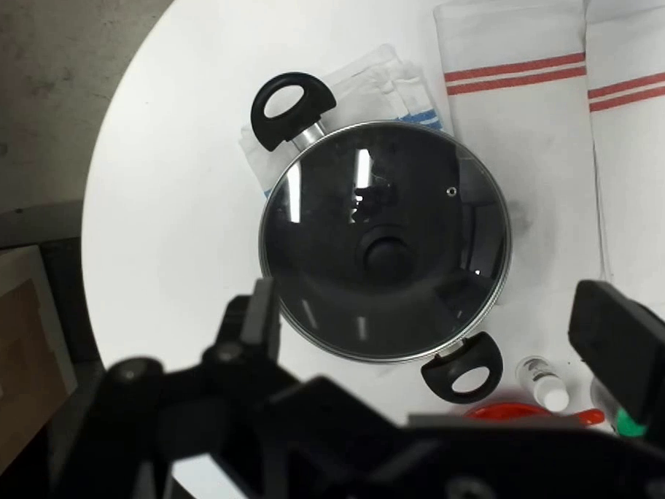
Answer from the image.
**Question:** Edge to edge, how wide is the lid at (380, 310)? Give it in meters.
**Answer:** roughly 0.252 m

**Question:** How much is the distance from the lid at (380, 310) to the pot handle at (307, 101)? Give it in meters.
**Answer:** Estimated: 0.225 m.

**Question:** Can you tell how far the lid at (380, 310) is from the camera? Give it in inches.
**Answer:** 22.1 in.

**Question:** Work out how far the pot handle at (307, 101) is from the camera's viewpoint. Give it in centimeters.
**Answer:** It's roughly 51.0 cm from the lens.

